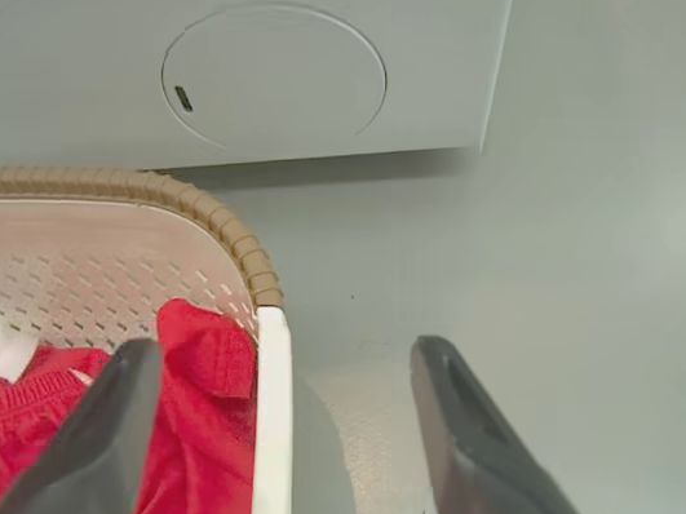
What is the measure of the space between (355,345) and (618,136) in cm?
18.5

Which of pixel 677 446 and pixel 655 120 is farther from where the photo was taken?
pixel 655 120

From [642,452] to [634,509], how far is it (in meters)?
0.026

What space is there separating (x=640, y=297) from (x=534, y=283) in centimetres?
5.0

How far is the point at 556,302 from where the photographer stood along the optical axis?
327mm

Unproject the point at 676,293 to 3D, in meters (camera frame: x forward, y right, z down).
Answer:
(0.321, 0.163, 0.019)

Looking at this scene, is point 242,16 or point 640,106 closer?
point 242,16

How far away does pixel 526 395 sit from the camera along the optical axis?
0.306m

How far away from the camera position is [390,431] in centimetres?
30.6

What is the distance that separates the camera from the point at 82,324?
31.6 centimetres

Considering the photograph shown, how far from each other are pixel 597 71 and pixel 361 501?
0.276 meters

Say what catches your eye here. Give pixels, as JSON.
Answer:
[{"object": "round cap", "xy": [273, 75]}]

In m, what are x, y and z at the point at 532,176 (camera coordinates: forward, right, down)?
(0.363, 0.103, -0.043)

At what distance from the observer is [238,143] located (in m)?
0.360

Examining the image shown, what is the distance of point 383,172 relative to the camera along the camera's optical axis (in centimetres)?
37.8

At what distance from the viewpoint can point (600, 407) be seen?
0.299 m

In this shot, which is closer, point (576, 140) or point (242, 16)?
point (242, 16)

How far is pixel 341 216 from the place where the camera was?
368 millimetres
